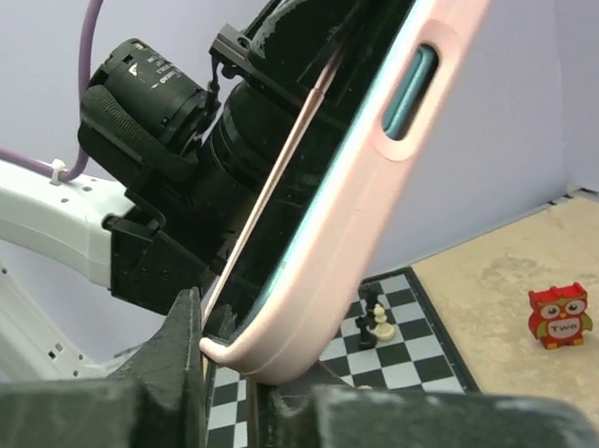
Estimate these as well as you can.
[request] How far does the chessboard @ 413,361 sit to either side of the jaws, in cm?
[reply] right 20.8 cm
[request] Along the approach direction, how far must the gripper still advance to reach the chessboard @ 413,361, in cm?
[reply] about 18.0 cm
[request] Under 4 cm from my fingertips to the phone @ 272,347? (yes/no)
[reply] no
